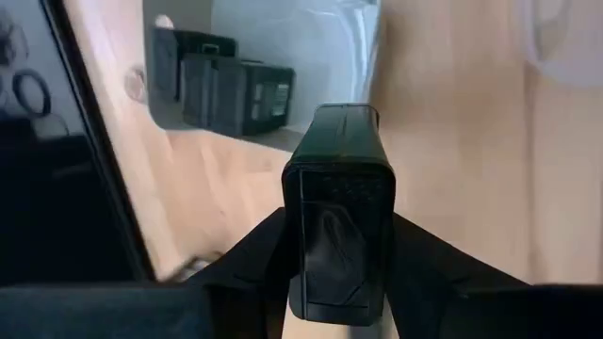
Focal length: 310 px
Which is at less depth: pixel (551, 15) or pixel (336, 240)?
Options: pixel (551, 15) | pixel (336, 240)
pixel (336, 240)
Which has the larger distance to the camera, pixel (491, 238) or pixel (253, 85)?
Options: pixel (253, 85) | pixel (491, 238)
pixel (491, 238)
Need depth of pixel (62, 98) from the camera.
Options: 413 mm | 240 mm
413 mm
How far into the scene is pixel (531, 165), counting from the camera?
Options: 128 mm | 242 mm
242 mm
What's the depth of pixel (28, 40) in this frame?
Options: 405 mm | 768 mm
405 mm
